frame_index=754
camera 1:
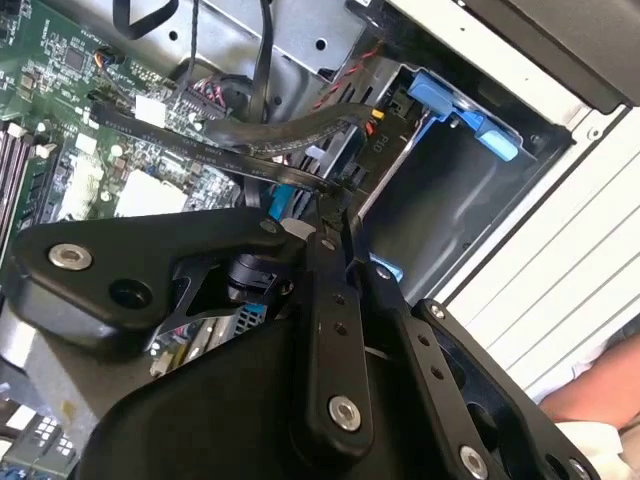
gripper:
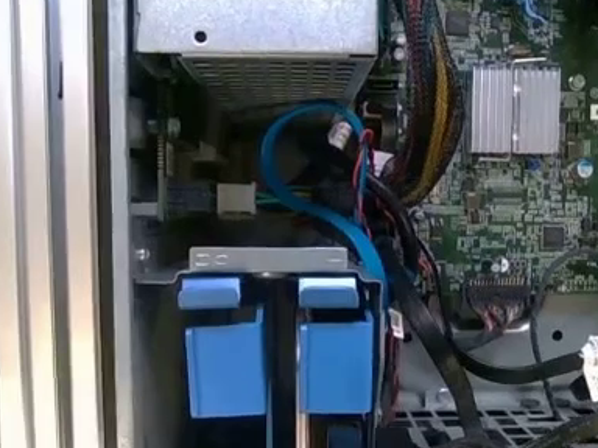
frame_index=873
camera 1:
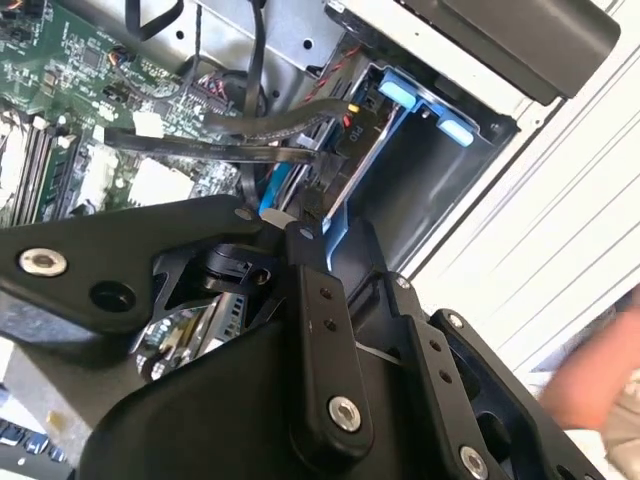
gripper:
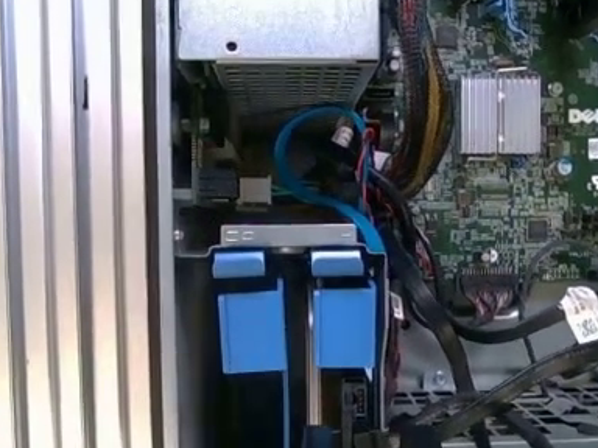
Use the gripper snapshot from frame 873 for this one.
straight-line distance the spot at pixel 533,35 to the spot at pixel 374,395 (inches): 9.1
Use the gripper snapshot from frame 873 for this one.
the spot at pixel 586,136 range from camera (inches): 13.3
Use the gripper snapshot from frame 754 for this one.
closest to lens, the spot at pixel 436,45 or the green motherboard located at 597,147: spot at pixel 436,45
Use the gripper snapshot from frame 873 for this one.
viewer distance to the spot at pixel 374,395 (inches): 8.2
